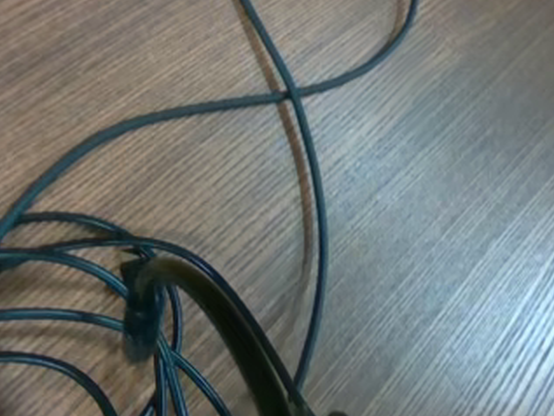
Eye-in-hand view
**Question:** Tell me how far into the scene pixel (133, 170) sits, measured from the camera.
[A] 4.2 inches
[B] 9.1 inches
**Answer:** [B]

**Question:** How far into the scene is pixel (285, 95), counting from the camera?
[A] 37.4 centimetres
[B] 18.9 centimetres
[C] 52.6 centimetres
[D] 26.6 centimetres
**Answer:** [D]

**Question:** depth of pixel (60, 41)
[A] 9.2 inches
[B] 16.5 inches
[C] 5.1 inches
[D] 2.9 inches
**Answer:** [A]

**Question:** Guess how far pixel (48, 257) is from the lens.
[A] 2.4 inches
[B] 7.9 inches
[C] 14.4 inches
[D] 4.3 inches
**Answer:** [B]

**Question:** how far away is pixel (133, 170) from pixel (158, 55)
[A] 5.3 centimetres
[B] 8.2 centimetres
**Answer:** [A]

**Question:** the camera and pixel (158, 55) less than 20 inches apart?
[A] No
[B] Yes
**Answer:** [B]

